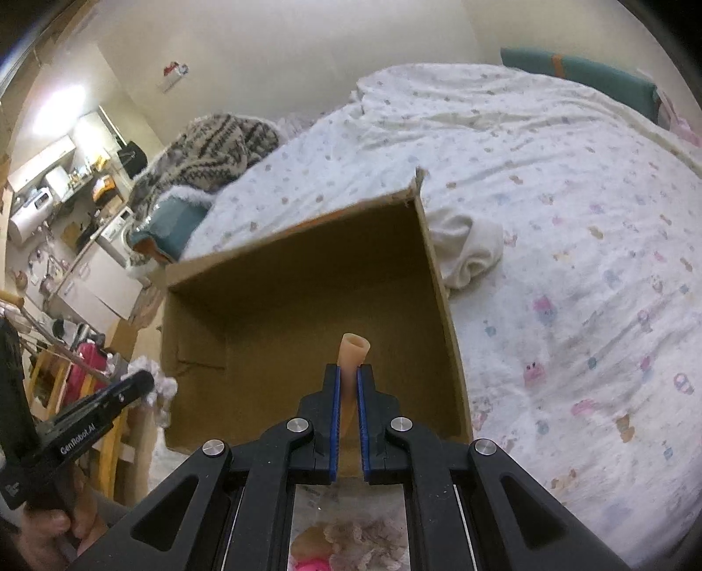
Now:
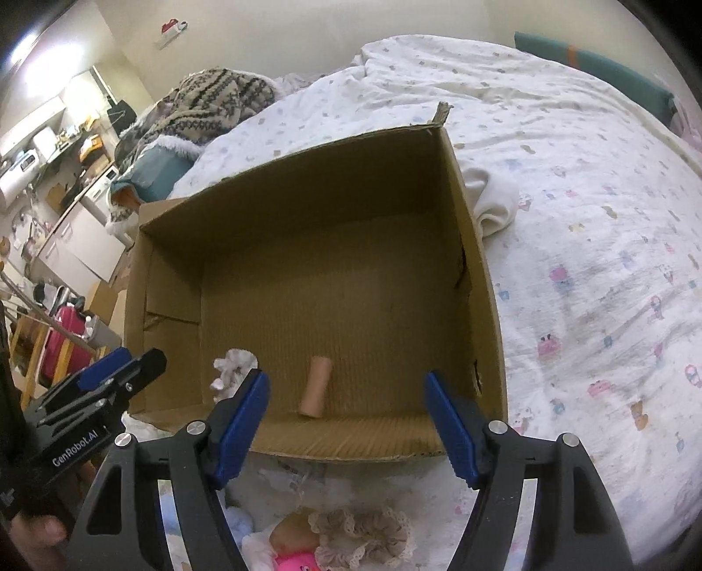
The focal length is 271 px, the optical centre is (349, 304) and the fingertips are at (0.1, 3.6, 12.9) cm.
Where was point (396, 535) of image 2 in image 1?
[397, 542]
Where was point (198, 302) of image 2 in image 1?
[223, 350]
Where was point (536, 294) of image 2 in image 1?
[521, 326]
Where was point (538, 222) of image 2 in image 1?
[524, 256]
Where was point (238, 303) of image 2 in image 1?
[259, 350]
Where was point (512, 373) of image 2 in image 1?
[498, 400]
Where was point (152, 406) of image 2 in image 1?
[186, 438]
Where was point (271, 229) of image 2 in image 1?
[284, 286]
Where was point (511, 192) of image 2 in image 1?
[494, 233]
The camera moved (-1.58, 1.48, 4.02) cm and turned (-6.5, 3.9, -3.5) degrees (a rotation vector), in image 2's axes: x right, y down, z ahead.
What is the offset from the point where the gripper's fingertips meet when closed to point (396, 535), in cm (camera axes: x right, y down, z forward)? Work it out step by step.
In image 1: (397, 542)
Lens distortion: too large to triangulate
Depth ~ 13.2 cm
Right of the camera ~ 3.2 cm
Down from the camera ~ 15.7 cm
Offset = (right, down, depth) - fingertips = (3.2, 15.7, 13.2) - (0.1, 3.6, 12.9) = (3.1, 12.1, 0.3) cm
Between the fingers? no
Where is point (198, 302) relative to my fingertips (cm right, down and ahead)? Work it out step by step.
In image 1: (223, 350)
Lens distortion: too large to triangulate
Depth ~ 28.4 cm
Right of the camera ~ -17.8 cm
Down from the camera ~ -0.3 cm
Offset = (right, down, depth) - fingertips = (-17.8, -0.3, 28.4) - (0.1, 3.6, 12.9) = (-17.9, -3.9, 15.5) cm
Between the fingers? no
